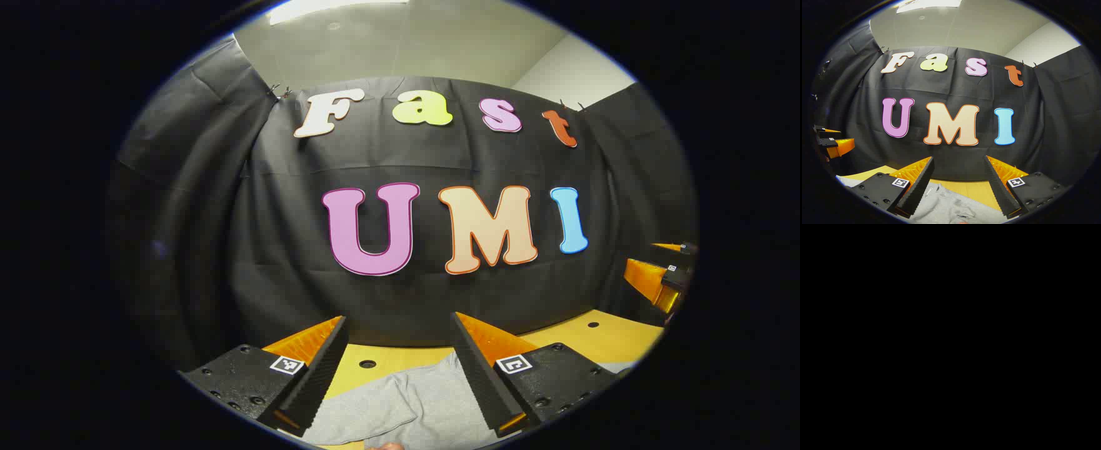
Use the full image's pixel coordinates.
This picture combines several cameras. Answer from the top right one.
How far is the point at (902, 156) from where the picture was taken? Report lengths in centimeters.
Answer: About 60.5 cm.
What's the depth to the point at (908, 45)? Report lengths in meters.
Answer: About 1.552 m.
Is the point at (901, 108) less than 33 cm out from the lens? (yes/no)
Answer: No.
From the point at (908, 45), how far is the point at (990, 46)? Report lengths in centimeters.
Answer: About 189.3 cm.
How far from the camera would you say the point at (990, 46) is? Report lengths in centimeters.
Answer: About 178.1 cm.
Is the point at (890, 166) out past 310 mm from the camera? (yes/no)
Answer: Yes.
